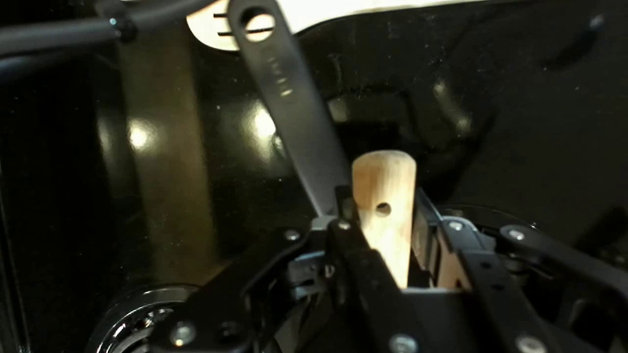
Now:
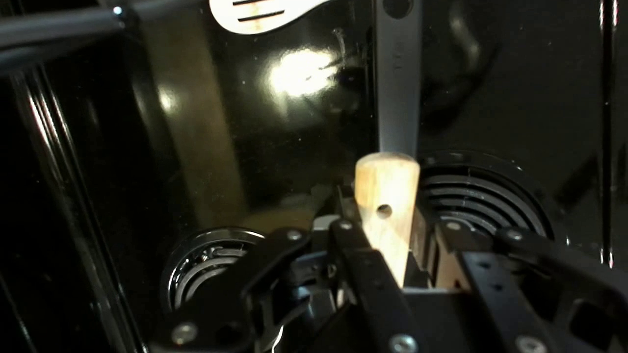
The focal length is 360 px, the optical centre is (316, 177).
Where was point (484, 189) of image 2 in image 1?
hidden
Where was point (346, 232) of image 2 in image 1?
on the gripper
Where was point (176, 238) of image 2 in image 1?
[113, 294]
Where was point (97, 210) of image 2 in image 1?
[17, 252]
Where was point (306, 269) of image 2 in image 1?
on the gripper
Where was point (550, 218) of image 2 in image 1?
hidden
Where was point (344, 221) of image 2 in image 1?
on the gripper
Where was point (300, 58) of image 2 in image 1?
hidden
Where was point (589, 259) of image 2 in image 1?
on the gripper
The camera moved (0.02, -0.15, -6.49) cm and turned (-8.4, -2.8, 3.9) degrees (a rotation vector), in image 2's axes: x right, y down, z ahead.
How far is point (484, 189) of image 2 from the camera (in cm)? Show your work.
In image 1: hidden, so can't triangulate
Depth ≈ 34.2 cm
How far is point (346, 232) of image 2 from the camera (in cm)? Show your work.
In image 1: it moves with the camera, so can't triangulate
Depth ≈ 12.4 cm
